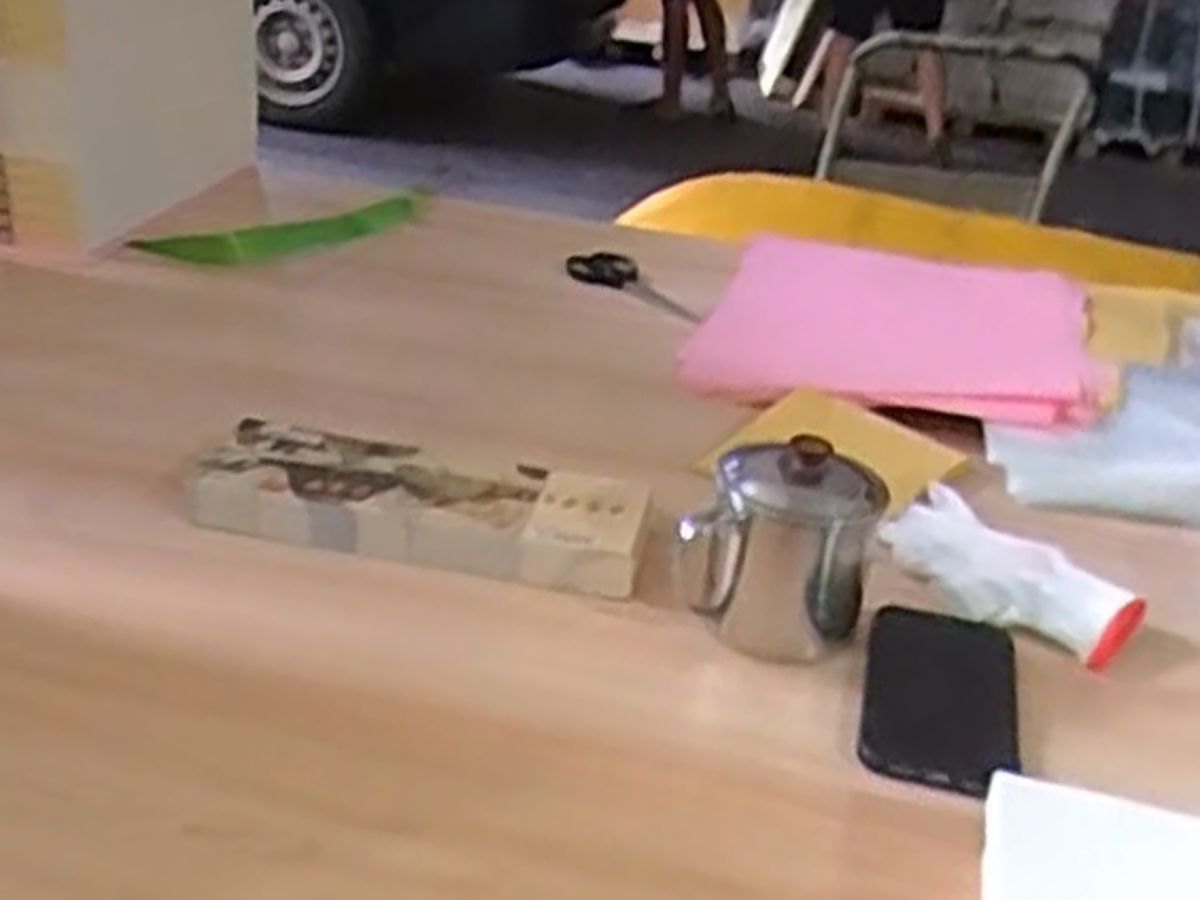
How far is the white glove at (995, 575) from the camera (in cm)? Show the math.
Opposite edges: (893, 517), (1121, 650)
Real span ~ 15.8 cm
Span in the image = sqrt((1121 - 893)**2 + (650 - 517)**2) = 264 px
Focal length ~ 1410 px
Depth = focal length * real span / span in the image = 1410 * 15.8 / 264 = 84.4 cm
